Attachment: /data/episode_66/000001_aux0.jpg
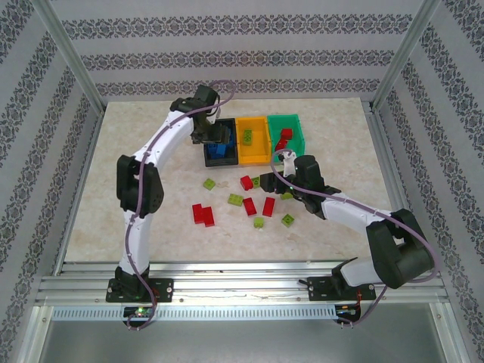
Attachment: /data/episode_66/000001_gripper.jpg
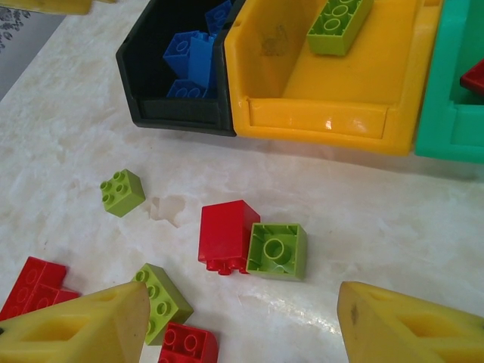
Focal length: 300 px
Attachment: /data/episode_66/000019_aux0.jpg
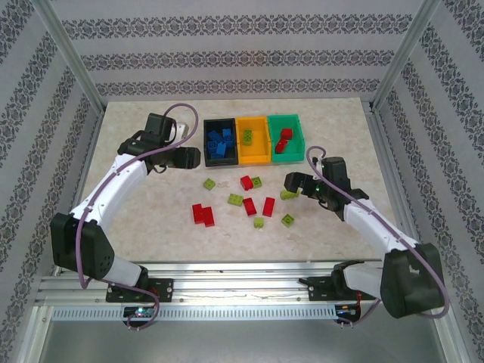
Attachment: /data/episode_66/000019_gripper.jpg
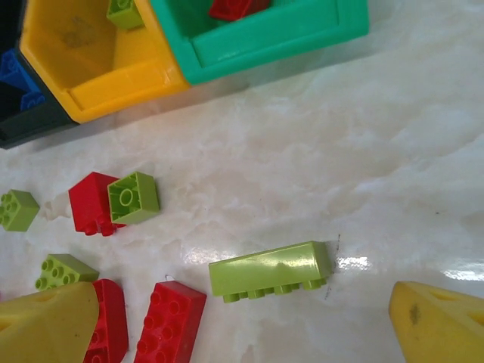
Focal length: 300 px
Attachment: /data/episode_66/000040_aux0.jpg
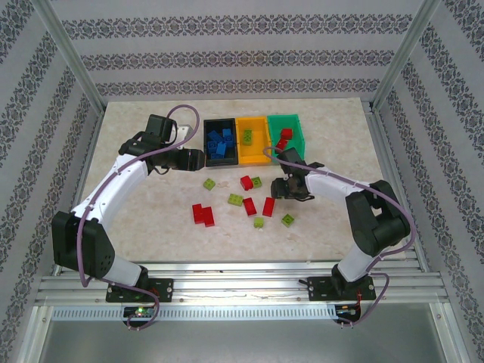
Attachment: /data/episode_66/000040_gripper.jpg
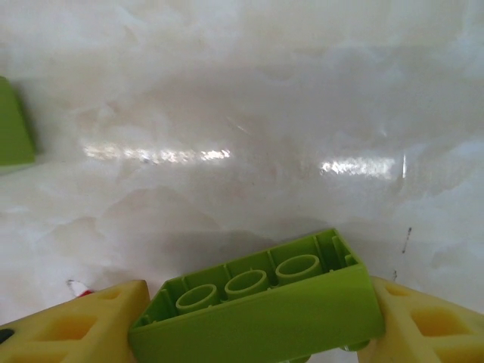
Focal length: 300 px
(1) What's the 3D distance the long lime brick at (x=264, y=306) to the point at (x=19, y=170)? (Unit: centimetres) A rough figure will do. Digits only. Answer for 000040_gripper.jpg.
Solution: 11
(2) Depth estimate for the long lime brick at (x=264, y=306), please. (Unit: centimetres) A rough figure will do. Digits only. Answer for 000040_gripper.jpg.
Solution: 7
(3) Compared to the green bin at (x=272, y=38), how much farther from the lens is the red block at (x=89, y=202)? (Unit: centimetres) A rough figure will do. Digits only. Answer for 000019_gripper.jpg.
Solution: 5
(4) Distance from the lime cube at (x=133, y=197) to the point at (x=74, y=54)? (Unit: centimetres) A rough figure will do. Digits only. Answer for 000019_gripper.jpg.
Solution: 14
